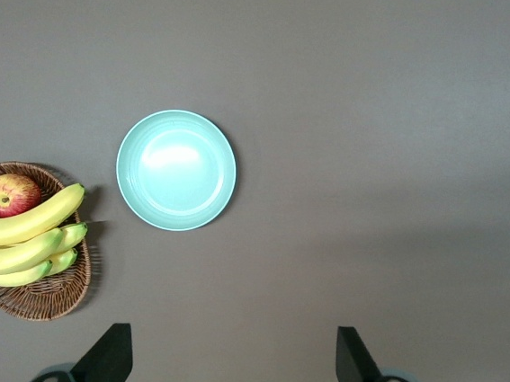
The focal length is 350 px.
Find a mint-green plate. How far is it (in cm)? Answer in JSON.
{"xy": [174, 170], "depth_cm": 59.0}
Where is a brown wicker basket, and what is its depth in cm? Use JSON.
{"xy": [47, 301], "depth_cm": 62.1}
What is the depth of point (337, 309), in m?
0.63
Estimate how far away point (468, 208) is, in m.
0.60
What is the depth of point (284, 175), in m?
0.59
